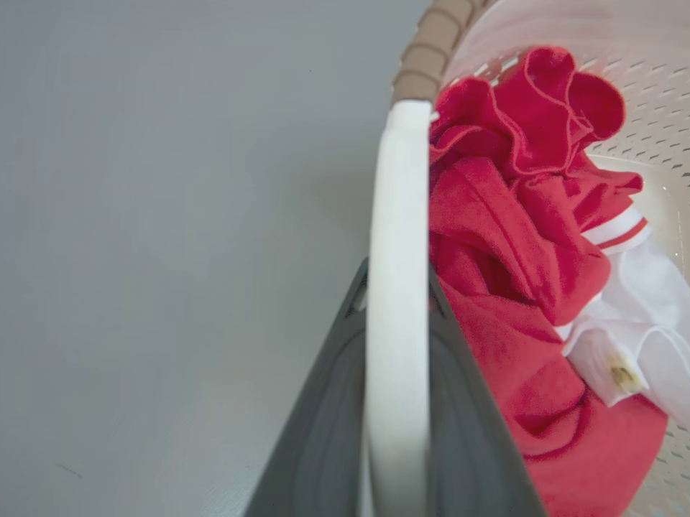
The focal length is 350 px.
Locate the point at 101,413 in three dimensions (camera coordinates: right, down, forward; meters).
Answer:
(-0.140, 0.090, 0.212)

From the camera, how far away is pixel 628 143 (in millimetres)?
201

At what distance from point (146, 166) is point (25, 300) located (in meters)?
0.10

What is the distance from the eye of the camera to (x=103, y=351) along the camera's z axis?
0.21 meters

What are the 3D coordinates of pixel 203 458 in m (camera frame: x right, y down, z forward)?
(-0.085, 0.120, 0.218)

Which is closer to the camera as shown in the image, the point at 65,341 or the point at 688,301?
the point at 688,301

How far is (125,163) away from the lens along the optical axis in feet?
0.69

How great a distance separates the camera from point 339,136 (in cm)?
22.3

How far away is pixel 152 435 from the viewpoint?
215 millimetres

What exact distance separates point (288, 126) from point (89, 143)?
0.11 m

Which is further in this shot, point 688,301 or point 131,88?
point 131,88

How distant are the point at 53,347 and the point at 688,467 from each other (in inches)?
14.37

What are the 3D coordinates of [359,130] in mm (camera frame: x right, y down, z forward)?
(10, -85, 224)

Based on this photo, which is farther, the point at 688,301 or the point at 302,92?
the point at 302,92

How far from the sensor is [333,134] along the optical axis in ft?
0.73

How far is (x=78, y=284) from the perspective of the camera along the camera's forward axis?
0.21 meters

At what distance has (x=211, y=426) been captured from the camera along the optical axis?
218 mm

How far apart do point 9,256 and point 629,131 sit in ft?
1.23

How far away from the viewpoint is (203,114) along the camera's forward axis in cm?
21.5

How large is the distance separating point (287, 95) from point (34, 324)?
0.20 meters

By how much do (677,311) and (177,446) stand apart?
26.7cm
